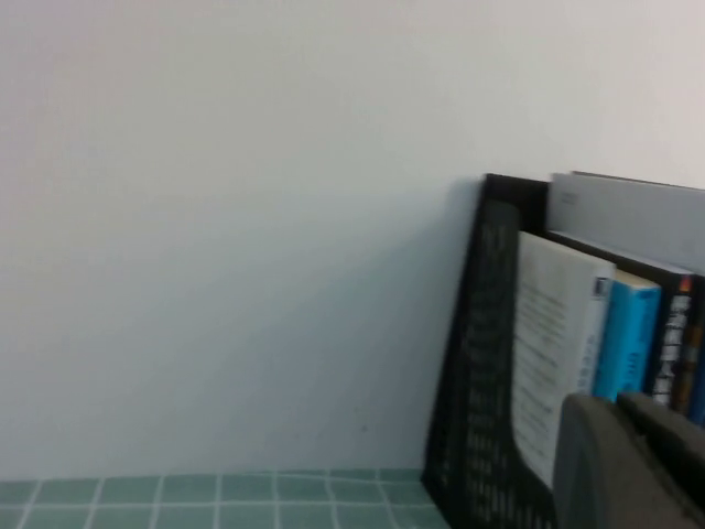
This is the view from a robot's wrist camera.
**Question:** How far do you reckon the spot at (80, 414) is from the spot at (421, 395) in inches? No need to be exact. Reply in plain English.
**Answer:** Roughly 12 inches.

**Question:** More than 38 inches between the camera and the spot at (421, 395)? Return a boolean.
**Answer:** false

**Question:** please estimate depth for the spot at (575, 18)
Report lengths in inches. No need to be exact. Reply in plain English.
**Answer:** It's 23 inches away.

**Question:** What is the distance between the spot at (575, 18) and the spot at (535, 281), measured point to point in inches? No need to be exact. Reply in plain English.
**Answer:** About 10 inches.

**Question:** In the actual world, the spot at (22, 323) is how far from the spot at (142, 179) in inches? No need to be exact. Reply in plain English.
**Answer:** They're about 6 inches apart.

